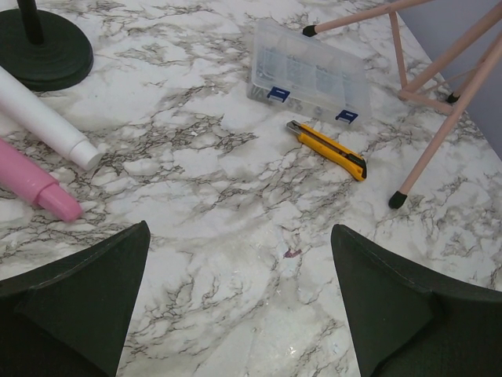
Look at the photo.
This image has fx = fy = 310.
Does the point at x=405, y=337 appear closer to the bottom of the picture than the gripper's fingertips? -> yes
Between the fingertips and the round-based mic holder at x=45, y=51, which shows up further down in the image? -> the fingertips
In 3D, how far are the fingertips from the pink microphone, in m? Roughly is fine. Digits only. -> 0.25
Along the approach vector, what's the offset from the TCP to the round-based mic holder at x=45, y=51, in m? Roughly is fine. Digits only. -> 0.27
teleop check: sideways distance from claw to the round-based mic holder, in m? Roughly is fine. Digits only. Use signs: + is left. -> 0.23
